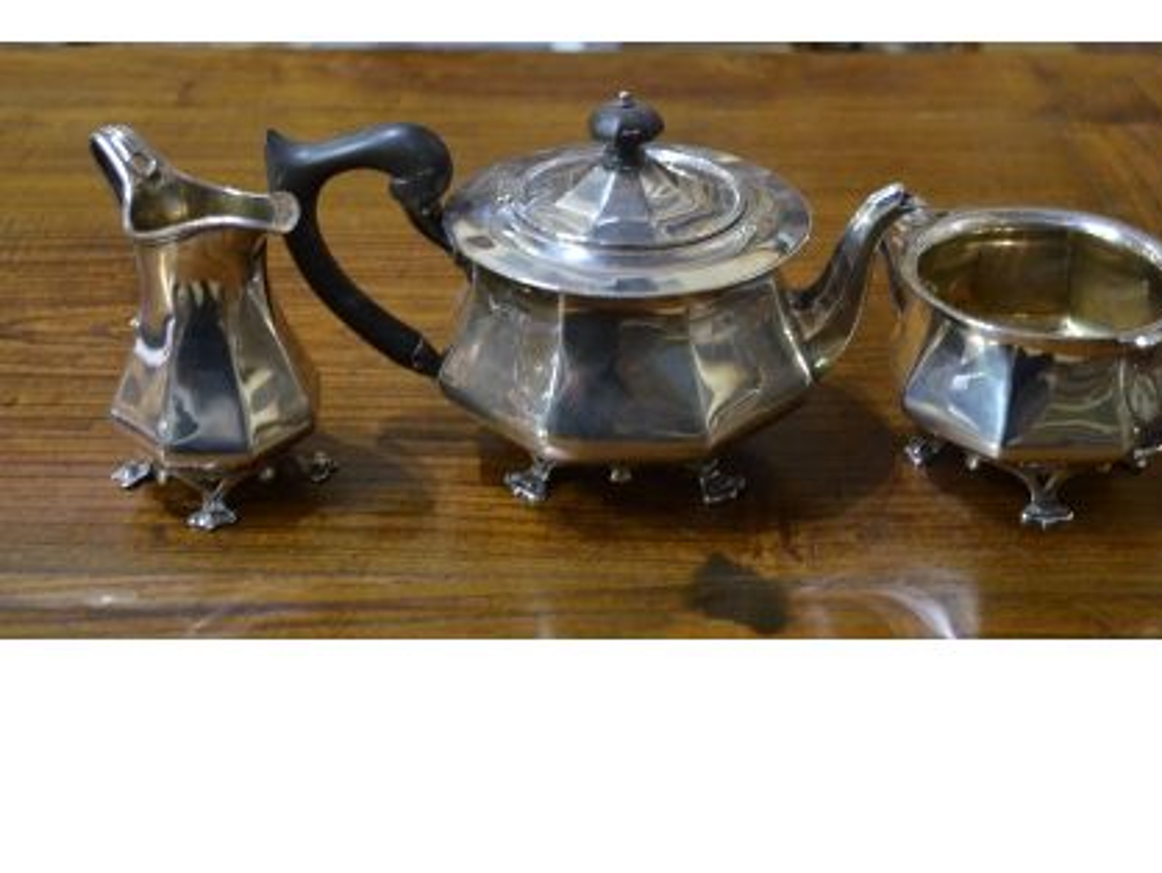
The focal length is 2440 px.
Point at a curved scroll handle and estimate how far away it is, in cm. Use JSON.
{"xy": [407, 187], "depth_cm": 95.2}
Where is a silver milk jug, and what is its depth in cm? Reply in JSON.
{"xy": [204, 332], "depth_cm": 93.0}
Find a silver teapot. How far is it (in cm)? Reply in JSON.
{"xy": [601, 287], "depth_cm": 91.1}
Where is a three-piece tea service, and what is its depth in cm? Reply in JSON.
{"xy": [651, 318], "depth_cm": 92.1}
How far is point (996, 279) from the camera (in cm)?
104.8
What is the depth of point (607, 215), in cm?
93.0
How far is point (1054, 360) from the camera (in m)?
0.94
